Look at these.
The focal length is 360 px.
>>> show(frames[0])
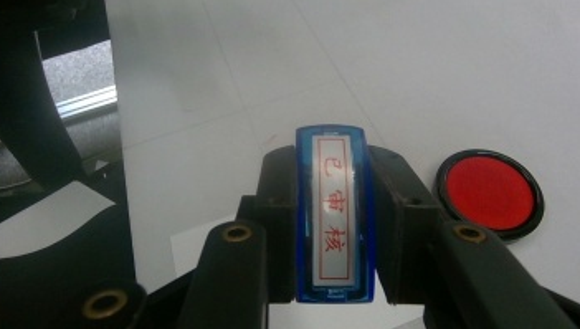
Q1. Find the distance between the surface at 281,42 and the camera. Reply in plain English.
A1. The depth at the surface at 281,42 is 35.5 cm.

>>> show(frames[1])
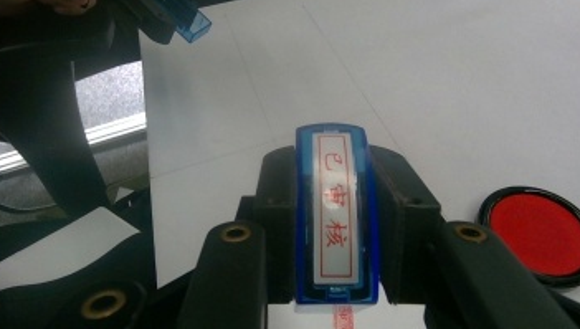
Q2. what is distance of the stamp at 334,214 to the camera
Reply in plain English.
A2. The camera is separated from the stamp at 334,214 by 8.2 cm.

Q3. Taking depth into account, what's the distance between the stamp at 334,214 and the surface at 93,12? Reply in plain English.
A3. The actual distance between the stamp at 334,214 and the surface at 93,12 is close to 35.9 cm.

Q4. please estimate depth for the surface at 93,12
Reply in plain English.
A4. The surface at 93,12 has a depth from the camera of 33.9 cm.

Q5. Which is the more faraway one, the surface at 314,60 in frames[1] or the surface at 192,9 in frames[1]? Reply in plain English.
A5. Ranking the surface at 314,60 in frames[1] and the surface at 192,9 in frames[1] by depth, the farther comes out as the surface at 314,60 in frames[1].

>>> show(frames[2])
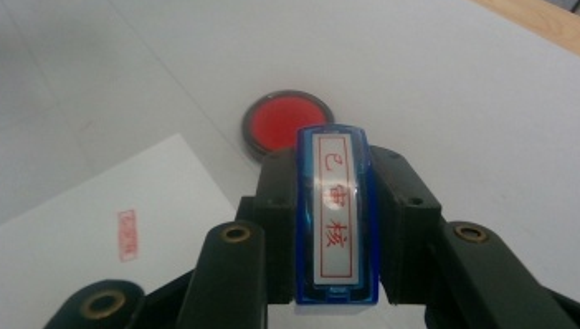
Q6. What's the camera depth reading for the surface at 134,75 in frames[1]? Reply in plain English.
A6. The surface at 134,75 in frames[1] appears at a camera distance of 152.9 cm.

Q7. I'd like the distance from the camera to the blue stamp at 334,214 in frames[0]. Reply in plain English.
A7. The image puts the blue stamp at 334,214 in frames[0] at a depth of 8.6 cm.

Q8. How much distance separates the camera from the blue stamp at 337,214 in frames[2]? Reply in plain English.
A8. The distance from the camera to the blue stamp at 337,214 in frames[2] comes out to 8.1 cm.

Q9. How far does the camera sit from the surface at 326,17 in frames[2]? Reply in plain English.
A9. The distance between the lens and the surface at 326,17 in frames[2] is 36.0 cm.

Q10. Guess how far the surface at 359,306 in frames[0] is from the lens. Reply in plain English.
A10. The surface at 359,306 in frames[0] sits 21.8 cm from the camera.

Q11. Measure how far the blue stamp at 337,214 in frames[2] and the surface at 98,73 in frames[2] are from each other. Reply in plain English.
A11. Straight-line distance, the blue stamp at 337,214 in frames[2] to the surface at 98,73 in frames[2]: 31.8 cm.

